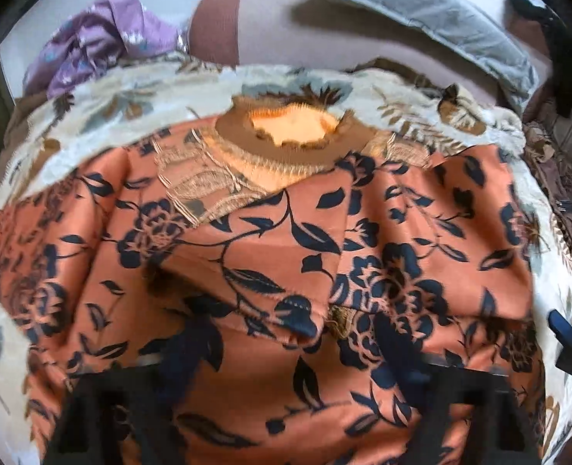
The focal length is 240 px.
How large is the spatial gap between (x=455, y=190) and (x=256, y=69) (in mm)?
333

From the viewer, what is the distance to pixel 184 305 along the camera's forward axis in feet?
0.43

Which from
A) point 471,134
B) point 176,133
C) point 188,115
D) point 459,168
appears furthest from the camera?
point 471,134

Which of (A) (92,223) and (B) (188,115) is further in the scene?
(B) (188,115)

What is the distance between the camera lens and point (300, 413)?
10.3 centimetres

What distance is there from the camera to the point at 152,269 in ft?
0.46

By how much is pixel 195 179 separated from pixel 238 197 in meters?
0.04

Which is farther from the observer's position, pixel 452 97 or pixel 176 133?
pixel 452 97

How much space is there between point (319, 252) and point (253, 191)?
8.0 cm

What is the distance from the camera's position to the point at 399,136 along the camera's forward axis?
0.23 metres

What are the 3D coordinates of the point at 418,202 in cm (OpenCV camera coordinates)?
(10.0, -2.4, 15.9)

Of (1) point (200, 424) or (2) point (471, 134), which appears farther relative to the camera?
(2) point (471, 134)

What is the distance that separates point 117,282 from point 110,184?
79mm

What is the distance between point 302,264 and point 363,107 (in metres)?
0.27

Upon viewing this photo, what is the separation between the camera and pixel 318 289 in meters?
0.12

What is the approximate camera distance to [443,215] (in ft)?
0.50

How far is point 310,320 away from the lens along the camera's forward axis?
0.345ft

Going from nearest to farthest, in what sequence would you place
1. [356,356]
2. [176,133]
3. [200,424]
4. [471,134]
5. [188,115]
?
1. [200,424]
2. [356,356]
3. [176,133]
4. [188,115]
5. [471,134]

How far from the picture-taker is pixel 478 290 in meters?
0.11

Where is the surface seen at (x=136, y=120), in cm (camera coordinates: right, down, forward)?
(-19.0, -14.6, 23.4)

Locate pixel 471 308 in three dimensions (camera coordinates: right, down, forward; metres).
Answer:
(0.115, 0.045, 0.108)

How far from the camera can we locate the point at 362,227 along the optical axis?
165mm

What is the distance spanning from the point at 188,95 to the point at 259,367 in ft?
1.07
